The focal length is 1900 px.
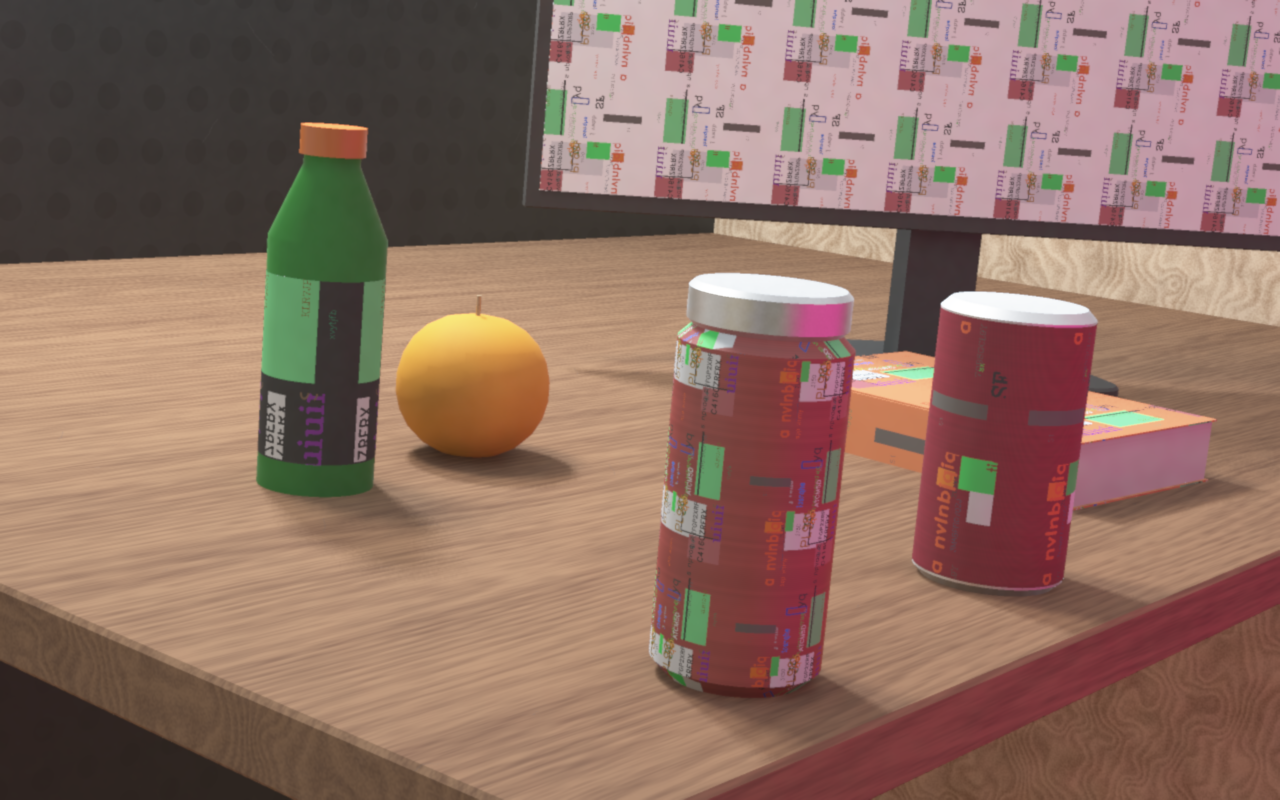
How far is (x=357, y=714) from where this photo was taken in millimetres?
607

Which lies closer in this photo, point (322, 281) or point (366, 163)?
point (322, 281)

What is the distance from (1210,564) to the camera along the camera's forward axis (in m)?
0.889

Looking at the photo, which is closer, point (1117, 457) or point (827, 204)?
point (1117, 457)

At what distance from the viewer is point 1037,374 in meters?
0.784

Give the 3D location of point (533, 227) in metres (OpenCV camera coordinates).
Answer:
(-0.111, -0.179, 1.967)

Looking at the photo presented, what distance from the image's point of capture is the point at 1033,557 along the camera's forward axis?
0.801 m

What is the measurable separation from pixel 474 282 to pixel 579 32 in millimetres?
430

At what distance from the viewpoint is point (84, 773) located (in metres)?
1.648

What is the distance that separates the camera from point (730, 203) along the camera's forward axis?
1.282 meters

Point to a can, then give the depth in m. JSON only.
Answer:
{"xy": [1003, 442], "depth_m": 0.790}

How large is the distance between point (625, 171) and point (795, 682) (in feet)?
2.153

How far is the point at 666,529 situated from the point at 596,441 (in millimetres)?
385

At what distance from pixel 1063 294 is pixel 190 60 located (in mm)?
881

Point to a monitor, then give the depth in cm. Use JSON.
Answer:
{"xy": [917, 124], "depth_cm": 130.6}

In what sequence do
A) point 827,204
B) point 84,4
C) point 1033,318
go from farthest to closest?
1. point 84,4
2. point 827,204
3. point 1033,318

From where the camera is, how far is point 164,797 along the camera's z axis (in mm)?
1724

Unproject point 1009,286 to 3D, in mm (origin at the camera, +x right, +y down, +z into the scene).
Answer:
(377, -116, 1936)

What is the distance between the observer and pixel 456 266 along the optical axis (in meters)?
1.717
